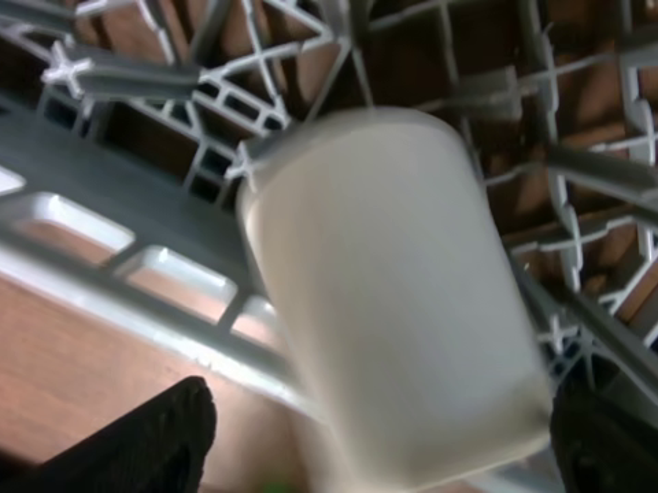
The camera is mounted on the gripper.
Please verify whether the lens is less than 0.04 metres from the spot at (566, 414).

nope

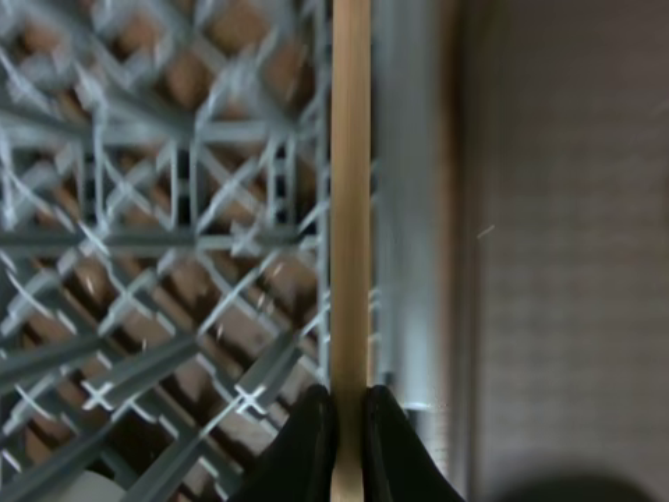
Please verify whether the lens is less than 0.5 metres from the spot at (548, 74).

yep

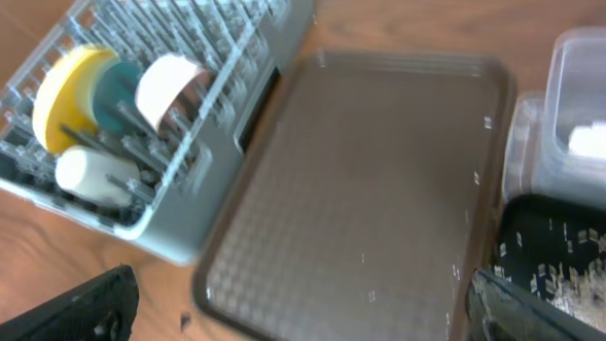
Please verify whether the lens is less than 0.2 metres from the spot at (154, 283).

nope

